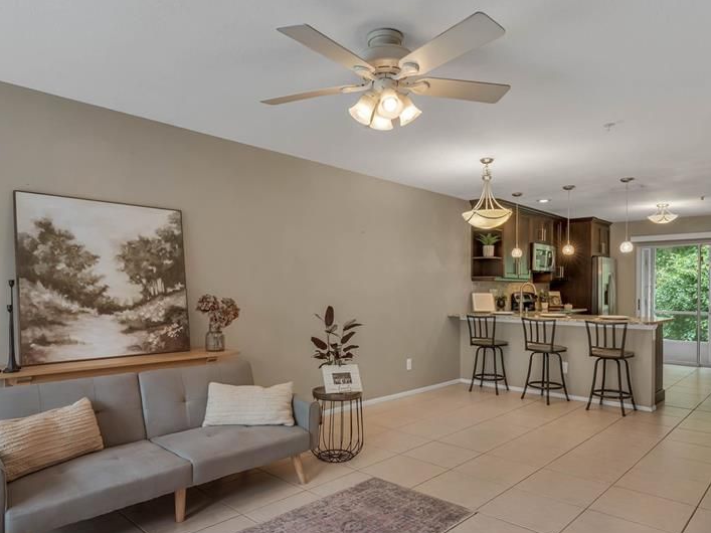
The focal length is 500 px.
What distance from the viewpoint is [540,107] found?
353 cm

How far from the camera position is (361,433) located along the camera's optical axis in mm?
4349

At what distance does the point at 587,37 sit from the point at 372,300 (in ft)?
11.5

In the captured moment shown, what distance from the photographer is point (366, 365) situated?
5.49 meters

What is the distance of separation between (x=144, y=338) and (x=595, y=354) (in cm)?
455

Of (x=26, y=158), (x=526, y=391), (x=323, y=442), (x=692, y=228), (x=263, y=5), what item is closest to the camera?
(x=263, y=5)

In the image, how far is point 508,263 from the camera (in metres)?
7.39

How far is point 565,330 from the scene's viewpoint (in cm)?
602

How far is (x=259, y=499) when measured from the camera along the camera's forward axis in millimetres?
3104

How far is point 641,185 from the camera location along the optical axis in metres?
6.05

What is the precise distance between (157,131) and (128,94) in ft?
1.80

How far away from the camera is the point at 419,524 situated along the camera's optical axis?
273 centimetres

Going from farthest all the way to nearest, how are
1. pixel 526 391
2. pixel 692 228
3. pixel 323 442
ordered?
pixel 692 228, pixel 526 391, pixel 323 442

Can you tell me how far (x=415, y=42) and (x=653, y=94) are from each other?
1747mm

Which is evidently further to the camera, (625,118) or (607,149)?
(607,149)

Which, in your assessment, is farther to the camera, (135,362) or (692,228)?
(692,228)

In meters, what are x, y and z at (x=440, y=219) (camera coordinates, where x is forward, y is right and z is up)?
(6.64, 1.14, 0.61)

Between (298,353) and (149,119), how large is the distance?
2386mm

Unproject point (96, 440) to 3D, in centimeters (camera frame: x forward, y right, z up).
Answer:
(285, -149, -100)

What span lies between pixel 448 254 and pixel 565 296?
3535 millimetres

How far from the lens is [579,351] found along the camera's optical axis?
584cm

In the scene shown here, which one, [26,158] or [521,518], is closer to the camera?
[521,518]

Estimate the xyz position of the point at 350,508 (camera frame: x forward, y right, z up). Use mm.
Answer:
(2930, -29, -1458)
